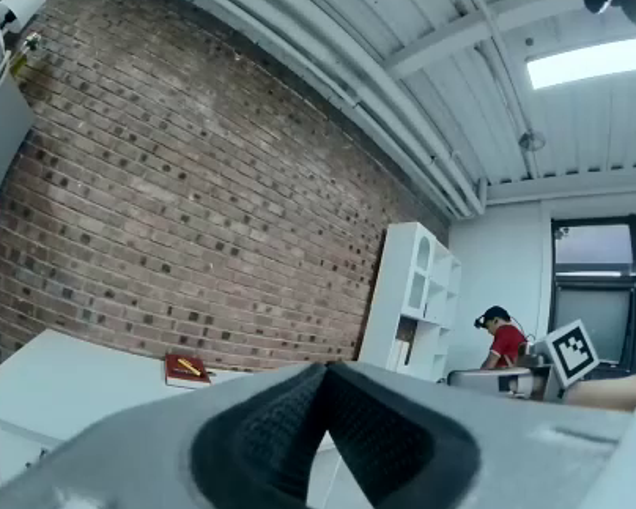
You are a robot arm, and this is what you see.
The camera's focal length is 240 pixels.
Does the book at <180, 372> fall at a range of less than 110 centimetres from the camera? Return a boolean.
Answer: true
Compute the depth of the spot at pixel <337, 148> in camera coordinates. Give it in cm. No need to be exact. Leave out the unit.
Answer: 156
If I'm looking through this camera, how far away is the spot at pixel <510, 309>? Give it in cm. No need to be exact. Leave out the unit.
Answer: 187
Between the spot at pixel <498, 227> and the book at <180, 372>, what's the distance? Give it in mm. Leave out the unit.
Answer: 2981
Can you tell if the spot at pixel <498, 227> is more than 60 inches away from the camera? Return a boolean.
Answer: true
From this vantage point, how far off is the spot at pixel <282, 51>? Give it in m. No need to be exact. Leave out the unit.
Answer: 1.21
